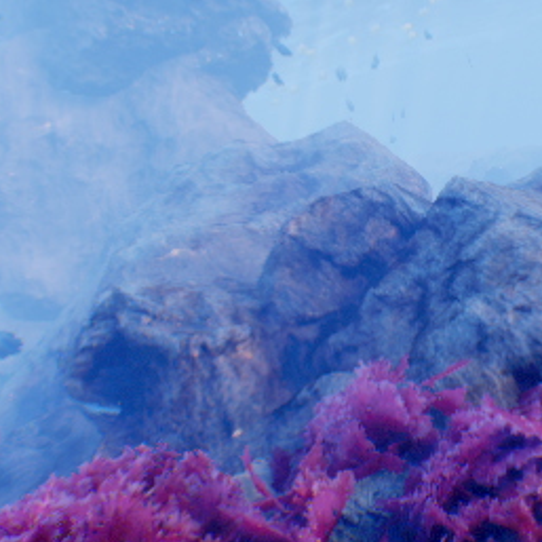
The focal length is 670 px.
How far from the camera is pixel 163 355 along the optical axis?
7643 mm

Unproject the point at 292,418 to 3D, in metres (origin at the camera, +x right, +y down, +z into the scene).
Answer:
(0.26, 1.30, 6.40)

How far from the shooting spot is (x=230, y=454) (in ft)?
21.2

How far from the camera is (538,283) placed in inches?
218

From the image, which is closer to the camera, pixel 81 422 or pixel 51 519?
pixel 51 519

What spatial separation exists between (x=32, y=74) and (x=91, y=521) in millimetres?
21075

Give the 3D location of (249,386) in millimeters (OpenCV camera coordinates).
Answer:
(-129, 1107, 7084)

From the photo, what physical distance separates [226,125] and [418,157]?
832 inches

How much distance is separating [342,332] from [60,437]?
546cm

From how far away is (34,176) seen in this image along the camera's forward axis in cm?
2144

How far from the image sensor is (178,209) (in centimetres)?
1522

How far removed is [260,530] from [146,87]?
63.1ft

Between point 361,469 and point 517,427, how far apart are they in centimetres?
109

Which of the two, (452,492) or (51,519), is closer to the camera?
(51,519)

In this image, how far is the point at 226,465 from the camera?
6.31 m

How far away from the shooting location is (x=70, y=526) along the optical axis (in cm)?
345

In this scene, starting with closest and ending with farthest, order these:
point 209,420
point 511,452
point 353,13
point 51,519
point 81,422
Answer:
point 51,519, point 511,452, point 209,420, point 81,422, point 353,13

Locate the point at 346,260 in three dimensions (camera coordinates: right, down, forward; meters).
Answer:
(1.02, -0.16, 8.72)

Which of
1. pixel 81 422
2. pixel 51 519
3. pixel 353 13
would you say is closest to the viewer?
pixel 51 519

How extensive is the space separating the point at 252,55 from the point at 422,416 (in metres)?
19.6

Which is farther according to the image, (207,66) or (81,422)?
(207,66)

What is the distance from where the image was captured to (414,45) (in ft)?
209

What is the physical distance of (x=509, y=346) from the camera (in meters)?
5.02
